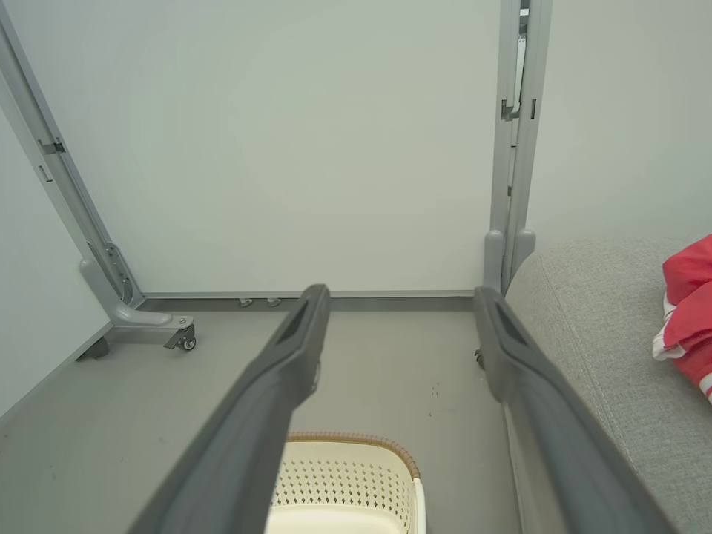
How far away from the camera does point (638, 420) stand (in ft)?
0.848

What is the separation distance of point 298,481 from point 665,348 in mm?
499

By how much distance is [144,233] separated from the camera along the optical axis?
3.156 feet

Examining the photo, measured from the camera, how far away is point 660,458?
0.232m

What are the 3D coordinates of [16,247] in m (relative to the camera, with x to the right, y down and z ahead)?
(-0.666, -0.039, 0.748)

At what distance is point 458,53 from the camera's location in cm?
63.2

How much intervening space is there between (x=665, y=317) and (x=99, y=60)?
1.031 meters

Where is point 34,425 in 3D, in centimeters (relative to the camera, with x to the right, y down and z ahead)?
(-69.2, 34.2, 81.5)

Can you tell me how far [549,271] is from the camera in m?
0.461

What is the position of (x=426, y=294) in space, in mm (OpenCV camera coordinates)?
(179, 70, 901)

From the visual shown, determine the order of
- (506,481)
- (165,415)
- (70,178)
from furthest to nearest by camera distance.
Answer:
(70,178) > (165,415) > (506,481)

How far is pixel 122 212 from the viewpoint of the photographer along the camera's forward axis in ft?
3.094

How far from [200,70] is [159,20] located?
0.108 metres

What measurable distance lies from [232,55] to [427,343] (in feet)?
2.365

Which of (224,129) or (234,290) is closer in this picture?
(224,129)

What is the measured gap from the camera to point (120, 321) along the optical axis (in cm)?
94.4

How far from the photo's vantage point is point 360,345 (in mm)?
866

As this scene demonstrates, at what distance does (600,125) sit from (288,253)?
2.370 ft

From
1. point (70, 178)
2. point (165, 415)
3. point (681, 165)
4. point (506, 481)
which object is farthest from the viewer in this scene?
point (70, 178)

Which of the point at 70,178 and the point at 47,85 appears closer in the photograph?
the point at 47,85

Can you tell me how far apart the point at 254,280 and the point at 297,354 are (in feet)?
3.037

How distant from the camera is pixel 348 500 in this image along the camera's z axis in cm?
53.8

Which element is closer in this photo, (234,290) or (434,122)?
(434,122)
